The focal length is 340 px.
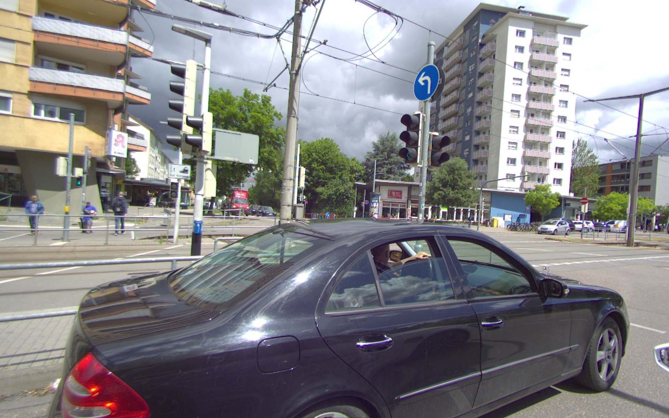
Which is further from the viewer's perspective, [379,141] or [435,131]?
[379,141]

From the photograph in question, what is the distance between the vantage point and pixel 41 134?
20.1 meters

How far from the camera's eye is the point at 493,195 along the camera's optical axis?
57547mm

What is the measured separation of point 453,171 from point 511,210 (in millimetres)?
18930

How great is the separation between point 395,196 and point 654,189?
65.9 meters

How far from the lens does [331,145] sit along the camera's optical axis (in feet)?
212

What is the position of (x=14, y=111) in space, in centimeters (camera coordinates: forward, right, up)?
(1959, -1807, 529)

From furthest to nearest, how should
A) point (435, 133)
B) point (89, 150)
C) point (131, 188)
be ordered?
point (131, 188) → point (89, 150) → point (435, 133)

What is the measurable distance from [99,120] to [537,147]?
220 feet

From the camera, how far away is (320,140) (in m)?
62.2

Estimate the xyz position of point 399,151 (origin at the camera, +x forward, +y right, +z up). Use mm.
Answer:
(5755, 1084, 919)

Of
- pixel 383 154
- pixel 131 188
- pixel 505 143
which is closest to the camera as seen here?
pixel 131 188

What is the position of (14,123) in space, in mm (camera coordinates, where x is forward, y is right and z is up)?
(19592, -18097, 4635)

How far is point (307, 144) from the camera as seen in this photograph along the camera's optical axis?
6300 cm

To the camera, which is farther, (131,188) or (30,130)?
(131,188)

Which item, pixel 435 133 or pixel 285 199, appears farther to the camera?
pixel 285 199

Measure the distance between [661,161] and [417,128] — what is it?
337 feet

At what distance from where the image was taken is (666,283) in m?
8.05

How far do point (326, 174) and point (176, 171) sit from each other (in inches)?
1886

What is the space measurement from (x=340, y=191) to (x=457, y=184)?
62.1 feet

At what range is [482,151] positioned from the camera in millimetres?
64640

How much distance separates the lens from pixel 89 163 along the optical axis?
22216mm

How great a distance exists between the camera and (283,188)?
33.4ft
